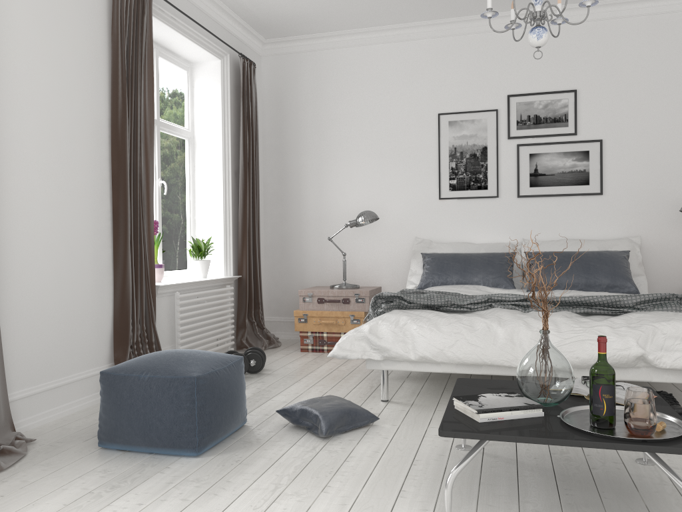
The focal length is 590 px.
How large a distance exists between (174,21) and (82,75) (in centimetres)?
125

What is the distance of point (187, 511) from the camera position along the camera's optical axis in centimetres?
209

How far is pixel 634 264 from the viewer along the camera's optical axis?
15.9ft

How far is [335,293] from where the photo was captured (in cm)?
515

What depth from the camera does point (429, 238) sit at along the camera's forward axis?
5630 mm

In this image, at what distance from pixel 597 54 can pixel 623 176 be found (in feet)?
3.61

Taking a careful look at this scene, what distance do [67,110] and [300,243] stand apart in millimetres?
2934

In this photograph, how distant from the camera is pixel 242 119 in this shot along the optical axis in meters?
5.43

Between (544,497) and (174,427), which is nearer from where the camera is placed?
(544,497)

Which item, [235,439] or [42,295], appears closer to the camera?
[235,439]

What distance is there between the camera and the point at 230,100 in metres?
5.38

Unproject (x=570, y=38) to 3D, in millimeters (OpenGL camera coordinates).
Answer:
(2044, 1938, -5263)

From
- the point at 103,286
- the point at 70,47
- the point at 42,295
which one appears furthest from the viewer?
the point at 103,286

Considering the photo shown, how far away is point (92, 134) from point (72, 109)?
200 mm

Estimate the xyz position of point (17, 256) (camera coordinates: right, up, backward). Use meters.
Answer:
(-1.66, 0.00, -3.02)

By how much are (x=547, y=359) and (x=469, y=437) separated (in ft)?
1.59

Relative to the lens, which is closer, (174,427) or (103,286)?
(174,427)

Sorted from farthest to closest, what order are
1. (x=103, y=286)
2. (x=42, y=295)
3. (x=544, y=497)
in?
1. (x=103, y=286)
2. (x=42, y=295)
3. (x=544, y=497)

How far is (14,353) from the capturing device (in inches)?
118

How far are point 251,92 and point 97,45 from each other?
6.72ft

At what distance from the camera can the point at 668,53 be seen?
505 centimetres

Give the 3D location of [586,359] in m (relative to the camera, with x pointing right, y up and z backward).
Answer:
(1.27, -0.53, -3.05)

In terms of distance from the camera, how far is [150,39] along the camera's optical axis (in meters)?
4.01
